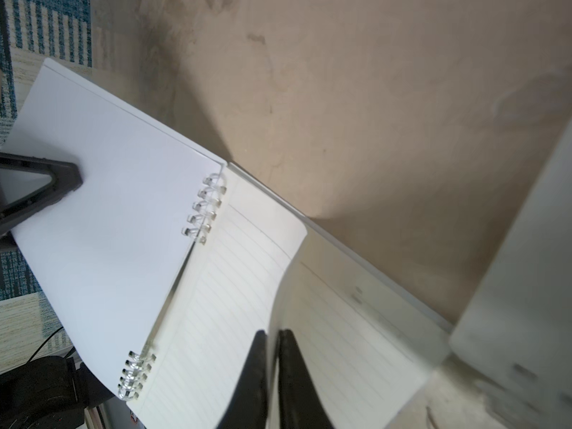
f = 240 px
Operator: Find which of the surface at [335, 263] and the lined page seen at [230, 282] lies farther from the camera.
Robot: the lined page seen at [230, 282]
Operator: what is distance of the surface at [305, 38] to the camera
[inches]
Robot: ~4.7 inches
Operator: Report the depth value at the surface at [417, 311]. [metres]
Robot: ~0.099 metres
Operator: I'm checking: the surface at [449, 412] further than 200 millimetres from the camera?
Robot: no
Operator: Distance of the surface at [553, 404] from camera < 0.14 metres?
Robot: yes
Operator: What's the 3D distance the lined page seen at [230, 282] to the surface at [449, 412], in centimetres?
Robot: ~11.1 centimetres
